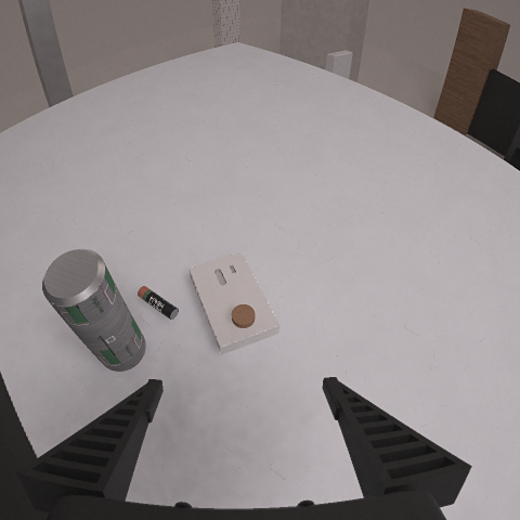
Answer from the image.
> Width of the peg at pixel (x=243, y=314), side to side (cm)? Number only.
2.3
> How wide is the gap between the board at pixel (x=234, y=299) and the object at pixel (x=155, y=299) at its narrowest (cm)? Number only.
2.5
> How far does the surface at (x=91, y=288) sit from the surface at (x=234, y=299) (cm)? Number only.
16.2
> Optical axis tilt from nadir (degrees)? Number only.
39
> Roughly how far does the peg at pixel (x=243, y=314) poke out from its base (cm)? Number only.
0.8
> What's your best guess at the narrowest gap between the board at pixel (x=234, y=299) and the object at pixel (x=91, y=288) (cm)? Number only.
6.9
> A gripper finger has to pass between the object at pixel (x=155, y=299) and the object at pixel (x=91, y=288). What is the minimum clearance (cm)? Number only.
3.0
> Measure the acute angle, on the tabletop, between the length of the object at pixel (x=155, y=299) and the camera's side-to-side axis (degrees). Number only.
33
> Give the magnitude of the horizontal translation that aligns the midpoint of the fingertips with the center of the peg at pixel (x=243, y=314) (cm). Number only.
11.3
